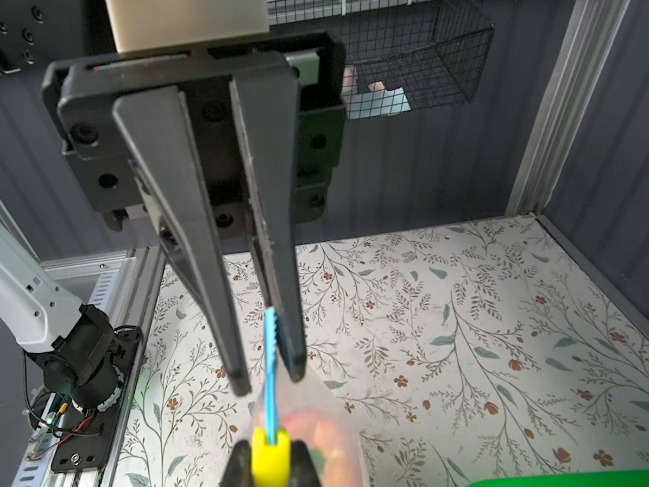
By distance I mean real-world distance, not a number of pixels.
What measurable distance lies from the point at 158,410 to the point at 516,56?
0.730 m

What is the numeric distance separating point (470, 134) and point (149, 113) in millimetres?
679

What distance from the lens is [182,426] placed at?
1.500 feet

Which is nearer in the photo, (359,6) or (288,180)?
(288,180)

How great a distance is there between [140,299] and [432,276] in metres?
0.510

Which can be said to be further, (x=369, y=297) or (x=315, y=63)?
(x=369, y=297)

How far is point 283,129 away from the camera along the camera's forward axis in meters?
0.107

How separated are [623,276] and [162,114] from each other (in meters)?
0.710

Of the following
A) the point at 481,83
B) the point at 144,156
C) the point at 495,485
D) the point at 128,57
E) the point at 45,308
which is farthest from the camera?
the point at 481,83

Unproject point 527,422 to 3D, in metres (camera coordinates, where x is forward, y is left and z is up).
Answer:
(0.463, -0.234, -0.197)

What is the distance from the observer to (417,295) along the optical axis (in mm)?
612

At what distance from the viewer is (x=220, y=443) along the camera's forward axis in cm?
44.1

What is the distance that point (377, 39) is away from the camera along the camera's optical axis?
559mm

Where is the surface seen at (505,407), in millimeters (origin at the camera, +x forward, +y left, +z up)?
(477, -216, -187)

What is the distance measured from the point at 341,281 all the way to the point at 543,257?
0.335m

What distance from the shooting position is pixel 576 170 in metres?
0.682

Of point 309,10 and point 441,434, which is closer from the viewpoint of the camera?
point 441,434

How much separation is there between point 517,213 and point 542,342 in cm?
31.0

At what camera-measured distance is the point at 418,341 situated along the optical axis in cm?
54.9

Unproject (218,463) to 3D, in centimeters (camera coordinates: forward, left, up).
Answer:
(42.4, 13.1, -25.0)

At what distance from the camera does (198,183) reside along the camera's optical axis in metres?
0.094

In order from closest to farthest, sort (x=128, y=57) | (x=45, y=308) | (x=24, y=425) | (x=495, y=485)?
(x=128, y=57), (x=495, y=485), (x=45, y=308), (x=24, y=425)

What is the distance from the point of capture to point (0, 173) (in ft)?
1.897
